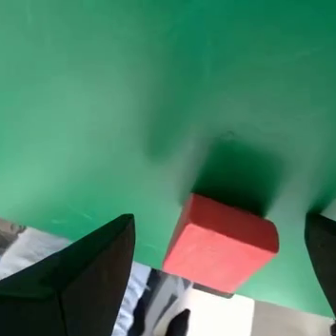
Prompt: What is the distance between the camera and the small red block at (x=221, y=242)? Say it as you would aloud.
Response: ten centimetres

